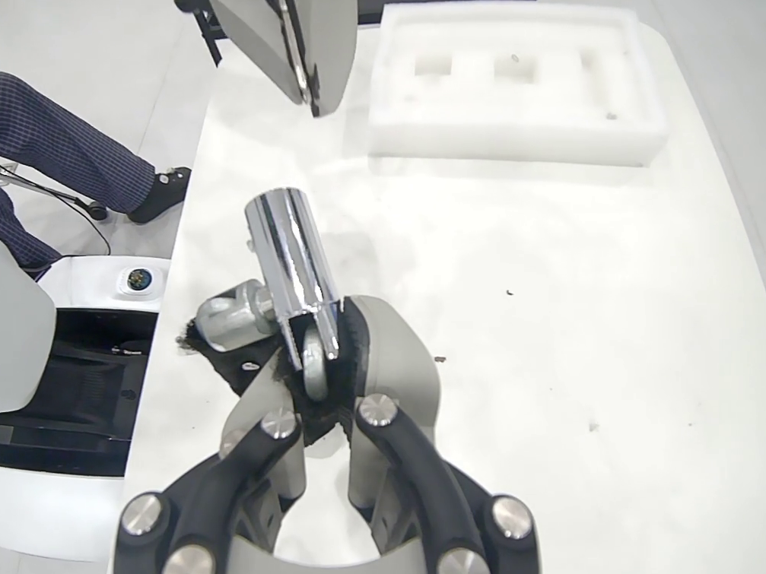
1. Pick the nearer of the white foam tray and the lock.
lock
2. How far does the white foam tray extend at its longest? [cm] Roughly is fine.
30
